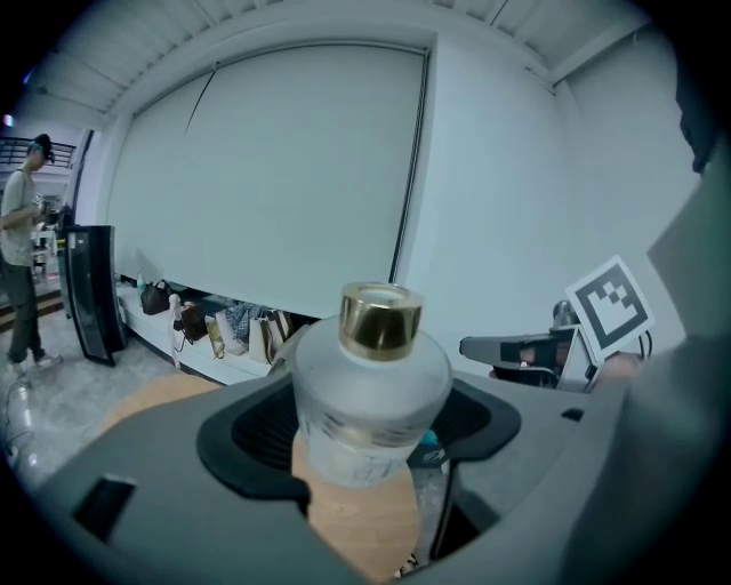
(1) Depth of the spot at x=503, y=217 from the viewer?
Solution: ~64.8 cm
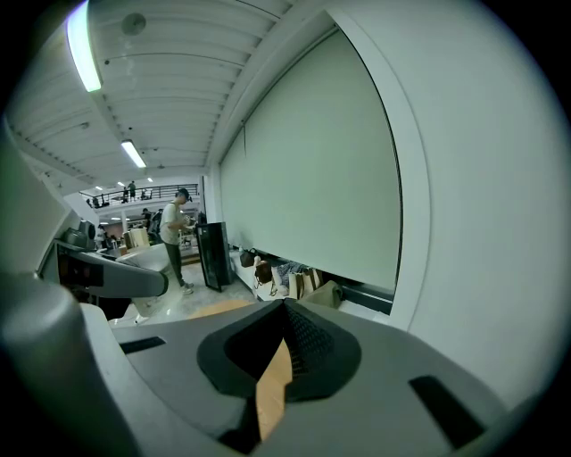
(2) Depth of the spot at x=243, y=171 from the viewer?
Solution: ~191.1 cm
